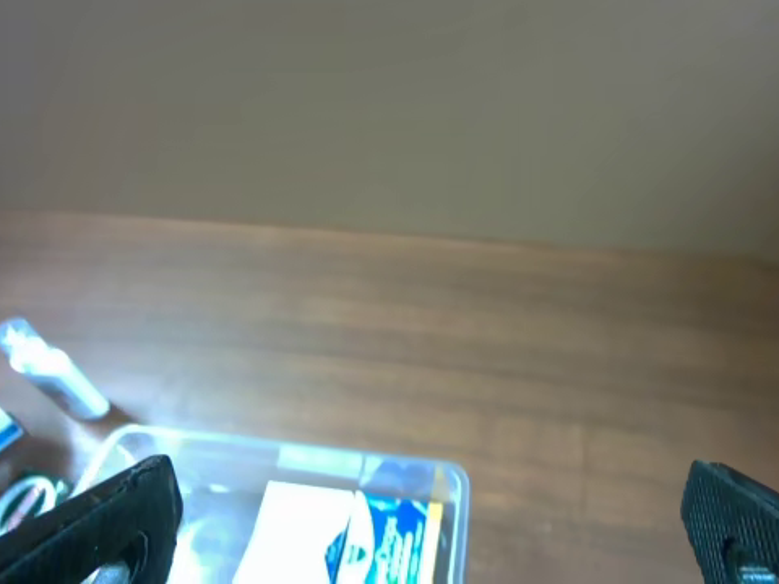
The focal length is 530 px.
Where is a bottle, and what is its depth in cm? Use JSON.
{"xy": [47, 369], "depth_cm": 51.2}
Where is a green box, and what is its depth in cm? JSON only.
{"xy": [21, 503], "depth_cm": 48.9}
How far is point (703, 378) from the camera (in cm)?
59.9
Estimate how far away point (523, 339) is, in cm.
64.4
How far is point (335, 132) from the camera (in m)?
0.669
